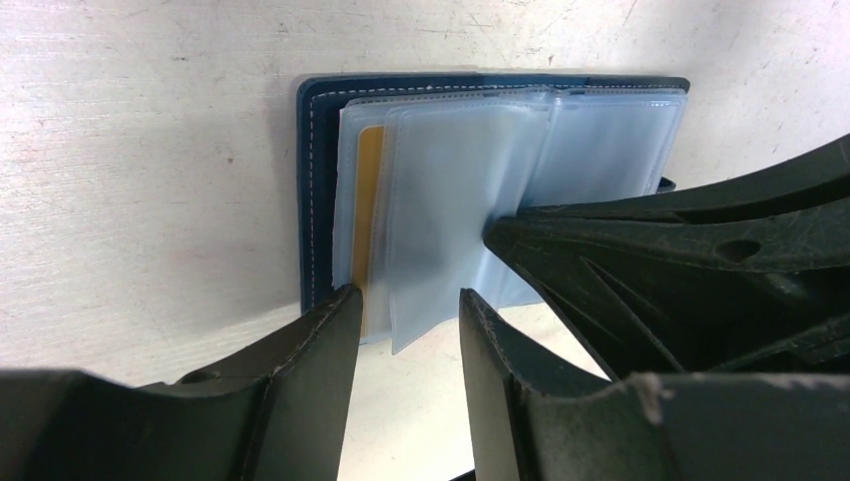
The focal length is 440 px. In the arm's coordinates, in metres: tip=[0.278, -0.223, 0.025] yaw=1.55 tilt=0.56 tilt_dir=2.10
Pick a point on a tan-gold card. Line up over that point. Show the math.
Tan-gold card: pixel (365, 229)
Going straight down, the gripper lands at: (397, 281)
Gap right in the image ~ -0.010 m
Gap up in the image ~ 0.024 m
Image right, in the arm's axes = (cos(yaw), sin(yaw)) = (cos(1.55), sin(1.55)) = (0.021, 1.000)
Image up, in the arm's axes = (-sin(yaw), cos(yaw)) = (-1.000, 0.021)
Move = gap right * image right + gap up * image up = -0.010 * (0.021, 1.000) + 0.024 * (-1.000, 0.021) = (-0.024, -0.009) m
Target = tip + move = (0.278, -0.223) + (-0.024, -0.009) = (0.254, -0.232) m
Distance to move = sqrt((-0.024)**2 + (-0.009)**2) = 0.026 m
Lined up to begin with (within 0.02 m)? 0.026 >= 0.02, so no
